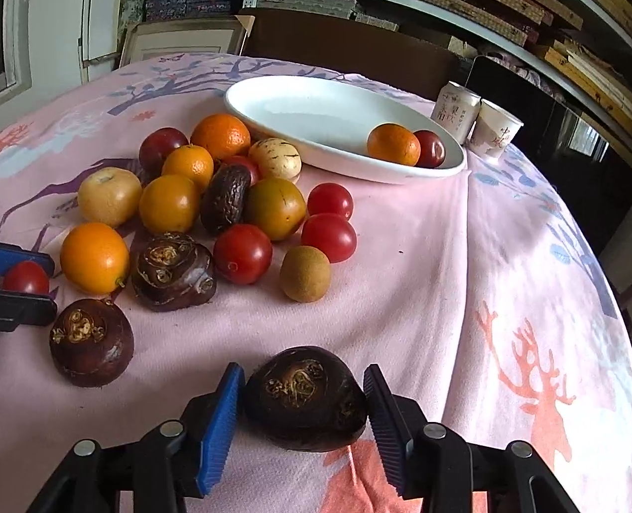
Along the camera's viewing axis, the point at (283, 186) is 17.1 cm out.
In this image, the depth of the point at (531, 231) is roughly 26.8 cm.
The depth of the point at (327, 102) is 37.4 cm.
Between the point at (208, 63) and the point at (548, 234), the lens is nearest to the point at (548, 234).
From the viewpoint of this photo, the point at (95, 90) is 35.7 cm away.
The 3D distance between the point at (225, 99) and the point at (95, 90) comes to 32.8 cm.
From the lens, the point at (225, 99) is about 25.3 cm away.
